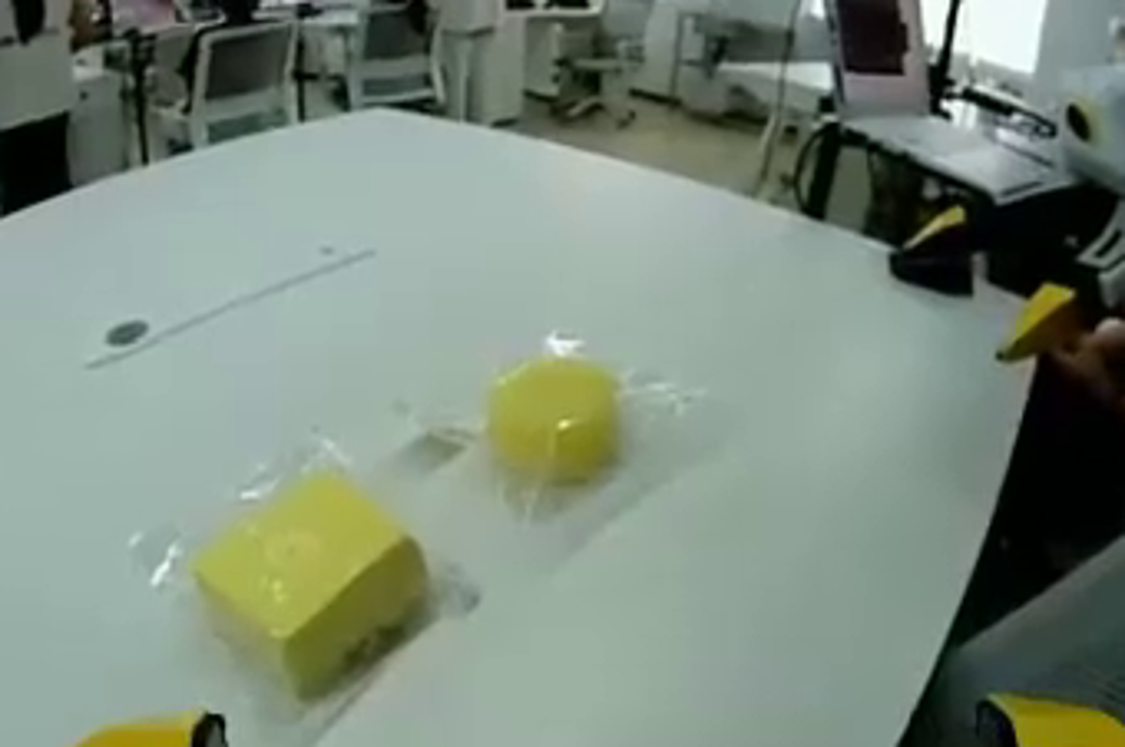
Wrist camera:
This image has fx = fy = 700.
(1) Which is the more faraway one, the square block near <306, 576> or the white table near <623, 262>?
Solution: white table
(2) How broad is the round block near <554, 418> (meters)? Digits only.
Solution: 0.075
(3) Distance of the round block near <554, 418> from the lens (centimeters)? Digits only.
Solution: 37.6
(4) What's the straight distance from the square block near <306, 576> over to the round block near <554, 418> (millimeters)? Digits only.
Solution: 160
